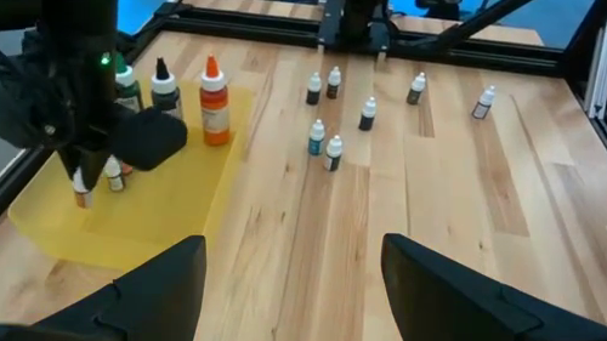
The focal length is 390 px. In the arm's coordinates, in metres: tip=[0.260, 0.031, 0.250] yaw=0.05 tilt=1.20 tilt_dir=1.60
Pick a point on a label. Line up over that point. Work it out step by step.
Label: pixel (214, 117)
Where the gripper would land: below the picture
Offset right in the picture ≈ -0.063 m
Offset up in the picture ≈ 0.355 m
Picture right, in the arm's axes = (cos(yaw), sin(yaw)) = (cos(0.05), sin(0.05)) = (0.999, 0.050)
Picture up, in the arm's axes = (-sin(yaw), cos(yaw)) = (-0.050, 0.999)
Move = offset right × picture right + offset up × picture up = -0.063 × (0.999, 0.050) + 0.355 × (-0.050, 0.999) = (-0.081, 0.351) m
Target = tip + move = (0.260, 0.031) + (-0.081, 0.351) = (0.179, 0.382) m
Length of the move = √((-0.081)² + 0.351²) = 0.360 m
Already lined up (within 0.02 m)? 0.360 ≥ 0.02, so no
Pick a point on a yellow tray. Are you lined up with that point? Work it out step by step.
Yellow tray: pixel (168, 208)
Where the gripper would land: below the picture
Offset right in the picture ≈ -0.110 m
Offset up in the picture ≈ 0.252 m
Picture right, in the arm's axes = (cos(yaw), sin(yaw)) = (cos(0.05), sin(0.05)) = (0.999, 0.050)
Picture up, in the arm's axes = (-sin(yaw), cos(yaw)) = (-0.050, 0.999)
Move = offset right × picture right + offset up × picture up = -0.110 × (0.999, 0.050) + 0.252 × (-0.050, 0.999) = (-0.122, 0.246) m
Target = tip + move = (0.260, 0.031) + (-0.122, 0.246) = (0.138, 0.277) m
Length of the move = √((-0.122)² + 0.246²) = 0.275 m
Lined up (within 0.02 m)? 0.275 ≥ 0.02, so no
